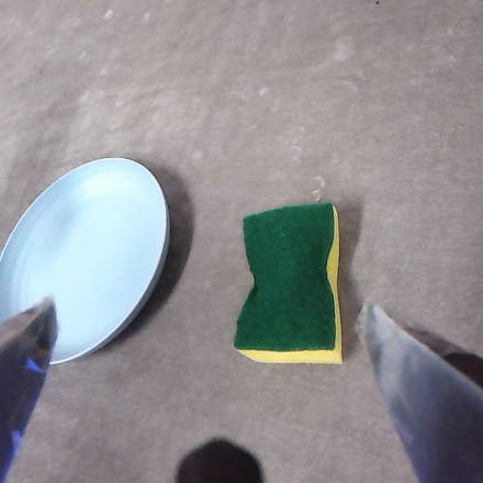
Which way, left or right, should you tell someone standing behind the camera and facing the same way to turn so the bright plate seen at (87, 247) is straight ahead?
left
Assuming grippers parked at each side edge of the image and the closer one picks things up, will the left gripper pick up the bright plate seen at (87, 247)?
yes
